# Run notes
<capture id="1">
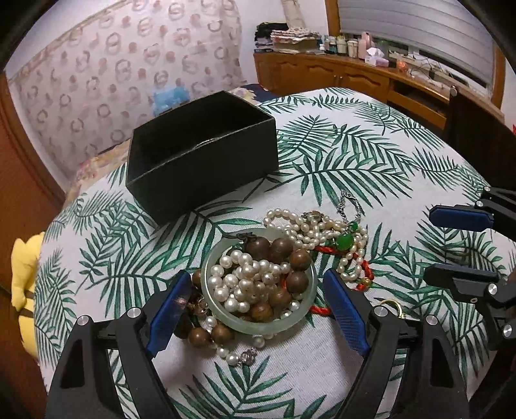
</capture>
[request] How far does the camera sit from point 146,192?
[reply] 134 mm.
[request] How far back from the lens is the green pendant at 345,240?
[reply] 124 mm.
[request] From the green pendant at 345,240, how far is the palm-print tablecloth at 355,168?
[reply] 96 mm.
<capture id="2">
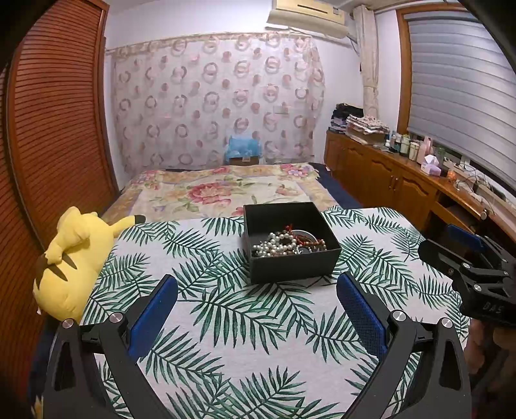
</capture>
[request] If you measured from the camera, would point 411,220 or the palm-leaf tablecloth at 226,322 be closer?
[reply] The palm-leaf tablecloth at 226,322.
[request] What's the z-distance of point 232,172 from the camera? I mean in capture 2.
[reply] 1376 mm.
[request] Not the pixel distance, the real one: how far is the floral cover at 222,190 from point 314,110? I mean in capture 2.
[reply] 1510 mm.
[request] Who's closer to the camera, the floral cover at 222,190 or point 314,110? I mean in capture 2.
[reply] The floral cover at 222,190.
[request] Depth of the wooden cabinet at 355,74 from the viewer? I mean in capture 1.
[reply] 906 mm.
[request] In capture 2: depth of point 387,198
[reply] 1322 mm.
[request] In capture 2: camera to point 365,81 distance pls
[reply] 1501 mm.
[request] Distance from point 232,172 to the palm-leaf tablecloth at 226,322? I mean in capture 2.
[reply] 1249 mm.
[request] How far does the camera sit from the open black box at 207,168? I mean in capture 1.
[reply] 148 mm.
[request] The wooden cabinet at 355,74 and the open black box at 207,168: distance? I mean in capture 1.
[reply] 1343 mm.
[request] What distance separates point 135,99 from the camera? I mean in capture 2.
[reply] 1483 mm.
